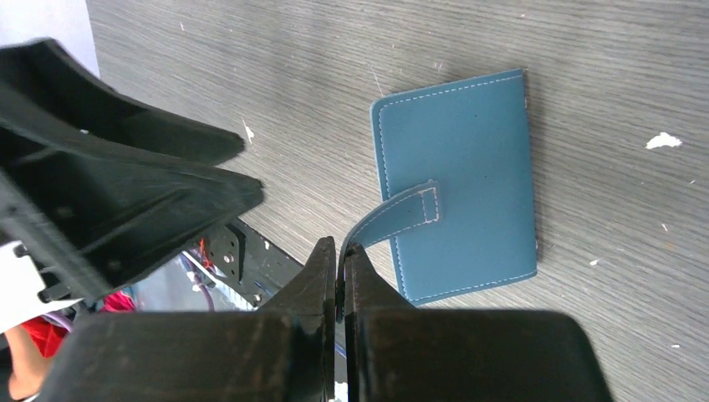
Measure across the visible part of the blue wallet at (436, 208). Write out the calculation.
Real span: about 9.8 cm
Edge pixels: (425, 88), (445, 297)
Span in pixels = sqrt((445 - 425)^2 + (297 - 88)^2) = 210 px
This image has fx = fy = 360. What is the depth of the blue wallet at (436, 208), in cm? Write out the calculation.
Distance = focal length * real span / span in pixels = 360 * 9.8 / 210 = 16.8 cm
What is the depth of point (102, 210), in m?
0.152
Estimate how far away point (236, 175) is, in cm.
17.0
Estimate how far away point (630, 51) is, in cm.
14.4
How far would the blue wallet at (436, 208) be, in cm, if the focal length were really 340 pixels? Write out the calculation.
Distance = focal length * real span / span in pixels = 340 * 9.8 / 210 = 15.9 cm
